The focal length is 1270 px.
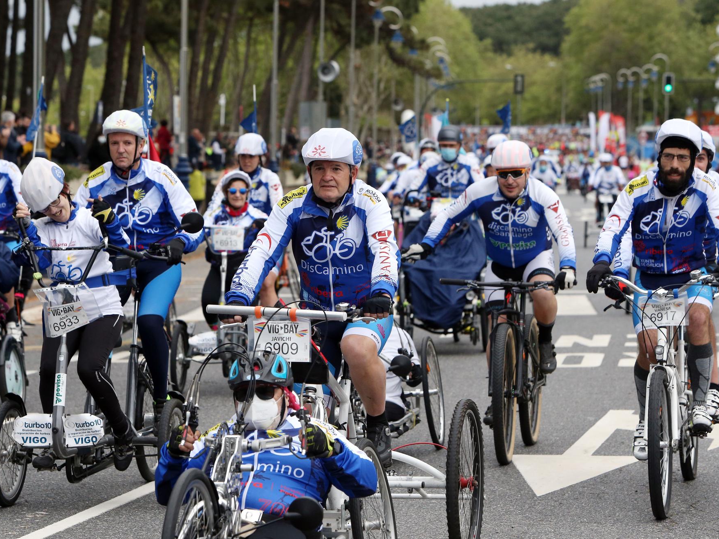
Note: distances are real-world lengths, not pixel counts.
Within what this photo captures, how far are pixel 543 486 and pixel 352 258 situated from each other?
6.57 feet

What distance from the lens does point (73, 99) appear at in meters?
33.0

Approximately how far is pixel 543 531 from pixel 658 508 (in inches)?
22.6

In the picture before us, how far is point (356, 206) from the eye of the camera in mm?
5789

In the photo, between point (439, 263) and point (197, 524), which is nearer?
point (197, 524)

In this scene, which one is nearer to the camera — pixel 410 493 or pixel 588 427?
pixel 410 493

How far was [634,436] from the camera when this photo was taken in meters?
6.49

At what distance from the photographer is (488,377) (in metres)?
7.35

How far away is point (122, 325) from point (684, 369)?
3034mm

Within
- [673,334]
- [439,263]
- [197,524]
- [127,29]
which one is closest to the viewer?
[197,524]

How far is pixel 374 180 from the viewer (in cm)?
4298

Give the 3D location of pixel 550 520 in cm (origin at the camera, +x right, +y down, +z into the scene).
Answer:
(95, 125, 634)

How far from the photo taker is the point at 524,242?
840 cm

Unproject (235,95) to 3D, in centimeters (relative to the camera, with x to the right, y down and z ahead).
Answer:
(-684, -965, 7011)

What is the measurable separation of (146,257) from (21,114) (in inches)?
815

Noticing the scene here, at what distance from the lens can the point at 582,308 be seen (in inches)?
617

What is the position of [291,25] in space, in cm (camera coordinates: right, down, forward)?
(-323, -1159, 6012)

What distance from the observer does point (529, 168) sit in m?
8.45

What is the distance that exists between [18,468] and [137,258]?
4.21 feet

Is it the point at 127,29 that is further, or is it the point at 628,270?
the point at 127,29

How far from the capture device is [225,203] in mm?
10847

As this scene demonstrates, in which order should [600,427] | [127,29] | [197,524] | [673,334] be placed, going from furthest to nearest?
1. [127,29]
2. [600,427]
3. [673,334]
4. [197,524]

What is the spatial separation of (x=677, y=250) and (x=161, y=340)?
2943 millimetres
